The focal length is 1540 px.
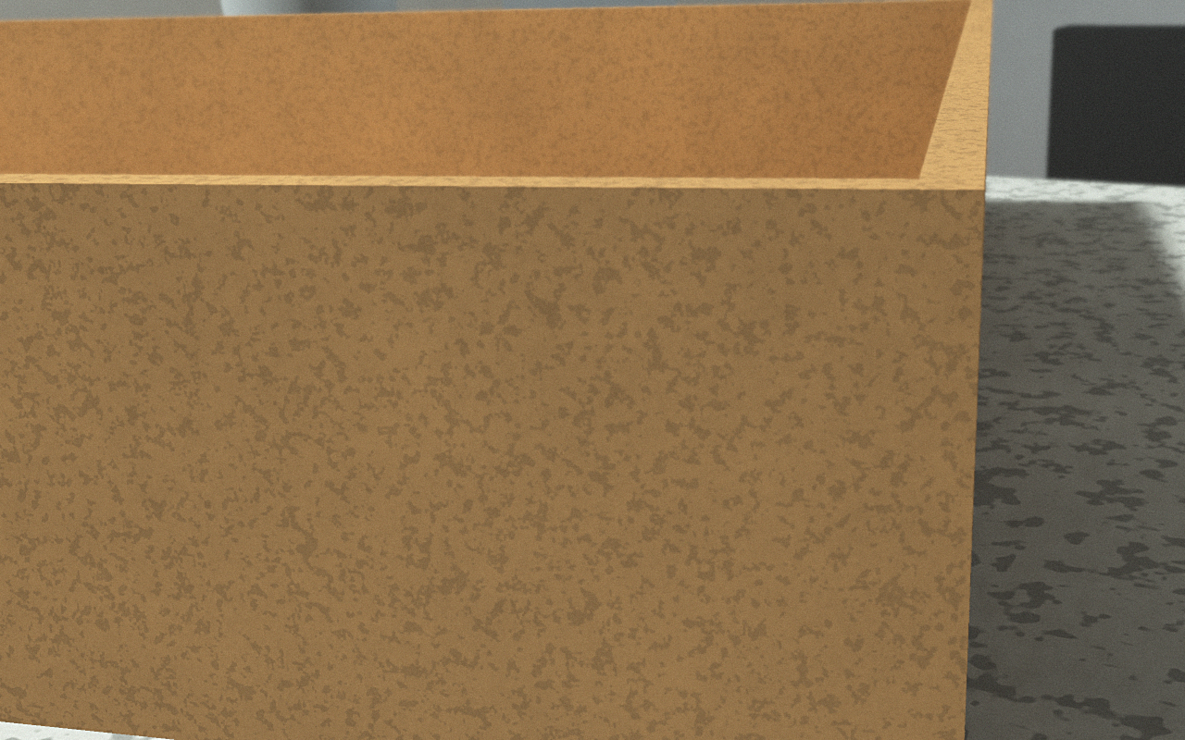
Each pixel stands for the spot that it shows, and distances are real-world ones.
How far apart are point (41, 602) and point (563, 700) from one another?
2.85 inches

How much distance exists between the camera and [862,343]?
0.169m

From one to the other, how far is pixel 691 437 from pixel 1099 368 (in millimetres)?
213

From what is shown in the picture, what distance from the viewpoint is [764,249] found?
0.169 m

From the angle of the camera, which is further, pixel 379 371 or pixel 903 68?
pixel 903 68

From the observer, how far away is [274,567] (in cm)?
19.5

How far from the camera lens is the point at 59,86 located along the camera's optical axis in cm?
62.2

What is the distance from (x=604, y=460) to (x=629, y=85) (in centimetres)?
40.2

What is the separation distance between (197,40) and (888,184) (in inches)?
19.14

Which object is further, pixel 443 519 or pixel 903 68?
pixel 903 68

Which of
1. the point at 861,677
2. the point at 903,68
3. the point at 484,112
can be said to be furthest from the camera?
the point at 484,112

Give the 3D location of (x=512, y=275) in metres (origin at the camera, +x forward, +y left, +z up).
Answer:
(0.177, 0.009, 0.011)

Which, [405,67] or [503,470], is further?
[405,67]

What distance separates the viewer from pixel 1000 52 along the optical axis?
369.3 centimetres

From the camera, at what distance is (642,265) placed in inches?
6.79

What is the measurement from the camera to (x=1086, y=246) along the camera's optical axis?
49.3cm

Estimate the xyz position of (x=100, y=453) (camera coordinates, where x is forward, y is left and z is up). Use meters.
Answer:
(0.197, 0.063, -0.011)

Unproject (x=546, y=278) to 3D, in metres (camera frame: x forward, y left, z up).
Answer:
(0.176, 0.005, 0.010)

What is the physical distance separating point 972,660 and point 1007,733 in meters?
0.021

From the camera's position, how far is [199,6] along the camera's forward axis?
130.48 inches

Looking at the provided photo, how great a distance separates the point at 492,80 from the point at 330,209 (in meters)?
0.408

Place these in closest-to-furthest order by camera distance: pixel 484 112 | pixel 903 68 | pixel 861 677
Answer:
1. pixel 861 677
2. pixel 903 68
3. pixel 484 112

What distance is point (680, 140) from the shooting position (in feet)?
1.859
